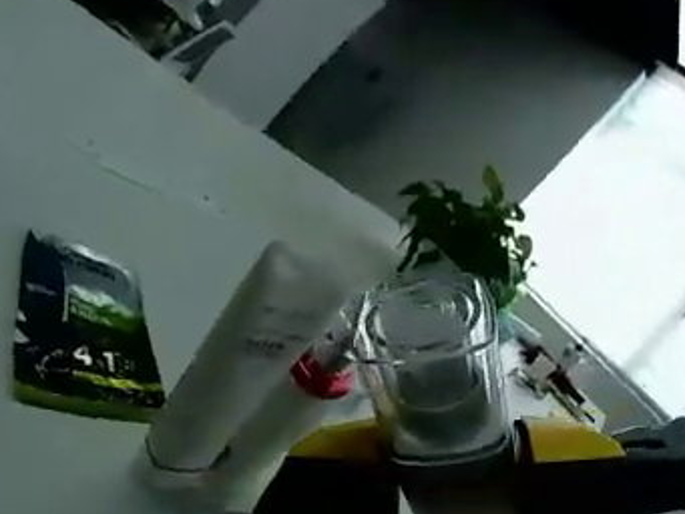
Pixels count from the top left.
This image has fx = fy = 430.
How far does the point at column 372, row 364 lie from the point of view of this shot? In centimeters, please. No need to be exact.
8 cm or so.
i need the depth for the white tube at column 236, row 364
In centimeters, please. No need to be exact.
Somewhere near 18 cm.
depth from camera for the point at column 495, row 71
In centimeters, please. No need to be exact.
284 cm.
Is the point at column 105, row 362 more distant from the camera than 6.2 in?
yes
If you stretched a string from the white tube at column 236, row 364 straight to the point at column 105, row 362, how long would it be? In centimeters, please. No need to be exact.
Best guess: 16 cm.
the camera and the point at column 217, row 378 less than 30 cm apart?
yes
